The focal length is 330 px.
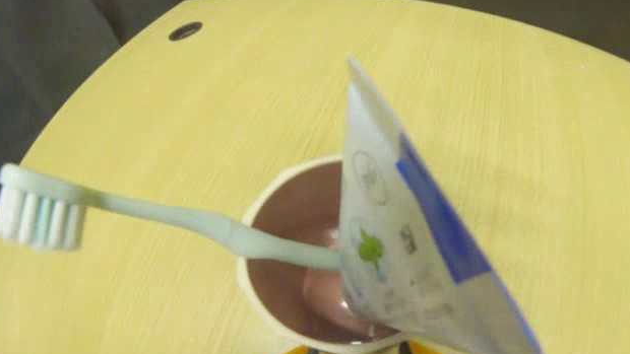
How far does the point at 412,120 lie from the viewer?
0.226m

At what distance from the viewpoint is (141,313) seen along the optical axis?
0.589 feet

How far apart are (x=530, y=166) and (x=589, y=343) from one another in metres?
0.143

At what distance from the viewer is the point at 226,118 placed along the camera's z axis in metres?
0.257

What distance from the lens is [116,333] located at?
0.174m

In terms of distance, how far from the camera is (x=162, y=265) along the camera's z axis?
7.73 inches

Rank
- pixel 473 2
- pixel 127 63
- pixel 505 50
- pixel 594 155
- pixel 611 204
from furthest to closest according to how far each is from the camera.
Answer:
1. pixel 127 63
2. pixel 473 2
3. pixel 505 50
4. pixel 594 155
5. pixel 611 204

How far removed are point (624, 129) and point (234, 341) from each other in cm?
36.6

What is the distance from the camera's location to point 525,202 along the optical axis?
176mm

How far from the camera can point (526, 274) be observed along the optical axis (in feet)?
0.497

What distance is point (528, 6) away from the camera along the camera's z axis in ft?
0.927

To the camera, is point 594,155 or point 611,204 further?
point 594,155

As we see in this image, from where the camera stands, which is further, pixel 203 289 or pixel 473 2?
pixel 473 2

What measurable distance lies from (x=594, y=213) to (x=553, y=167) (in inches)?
1.93

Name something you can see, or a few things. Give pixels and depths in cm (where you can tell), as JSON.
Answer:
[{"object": "beige cup", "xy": [279, 280]}, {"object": "wooden desktop", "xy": [573, 238], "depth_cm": 15.6}, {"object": "pale green toothbrush", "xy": [159, 212]}]

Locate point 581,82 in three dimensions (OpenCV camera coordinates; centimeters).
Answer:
(25.4, -11.7, 22.9)

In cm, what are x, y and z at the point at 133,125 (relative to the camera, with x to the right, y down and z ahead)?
(-17.9, -6.1, 28.2)

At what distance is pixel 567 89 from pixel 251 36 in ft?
1.075
